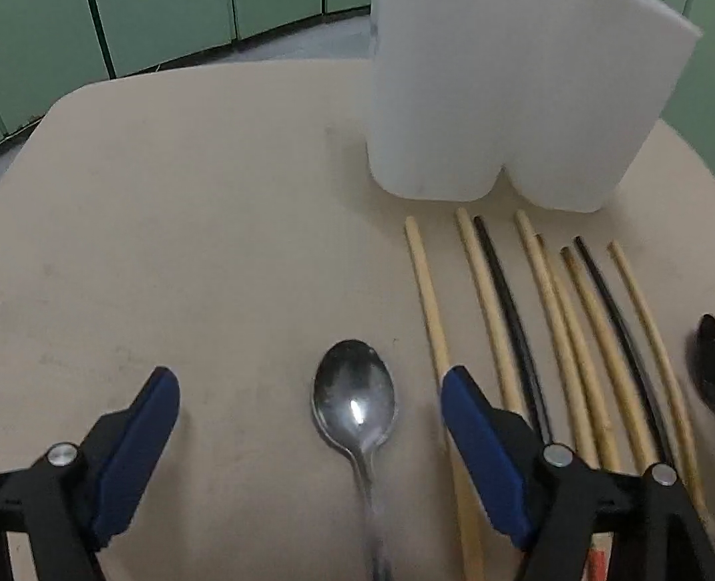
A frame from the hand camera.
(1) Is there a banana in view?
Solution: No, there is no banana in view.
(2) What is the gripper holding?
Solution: Nothing
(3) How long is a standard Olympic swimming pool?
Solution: 50 metres
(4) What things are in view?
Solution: A metal spoon, several light and dark sticks, a white two-lobed object, part of a black object, a beige table and a gripper with blue pads.
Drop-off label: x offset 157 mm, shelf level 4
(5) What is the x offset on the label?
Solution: 157 mm
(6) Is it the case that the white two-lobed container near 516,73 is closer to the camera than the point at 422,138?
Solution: Yes.
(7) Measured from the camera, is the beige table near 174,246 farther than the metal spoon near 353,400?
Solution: Yes.
